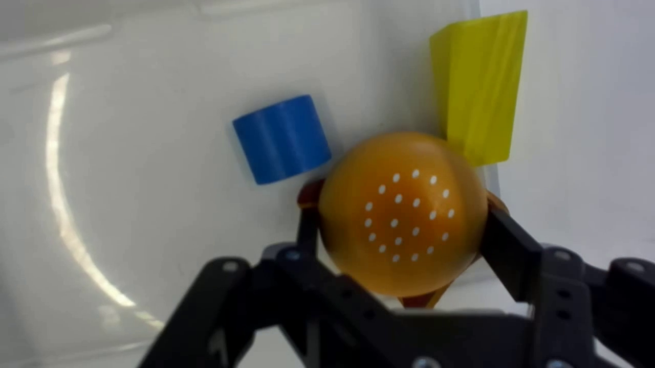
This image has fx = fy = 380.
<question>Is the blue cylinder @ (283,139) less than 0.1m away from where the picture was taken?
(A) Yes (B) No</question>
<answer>(B) No</answer>
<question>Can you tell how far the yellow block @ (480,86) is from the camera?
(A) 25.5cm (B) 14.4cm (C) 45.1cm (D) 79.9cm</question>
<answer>(B) 14.4cm</answer>
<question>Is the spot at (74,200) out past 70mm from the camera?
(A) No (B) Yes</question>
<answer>(B) Yes</answer>
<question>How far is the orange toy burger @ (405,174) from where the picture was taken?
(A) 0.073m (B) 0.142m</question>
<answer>(B) 0.142m</answer>
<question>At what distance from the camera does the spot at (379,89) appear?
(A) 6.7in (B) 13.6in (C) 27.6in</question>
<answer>(A) 6.7in</answer>
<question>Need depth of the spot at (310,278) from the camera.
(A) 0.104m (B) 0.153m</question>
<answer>(A) 0.104m</answer>
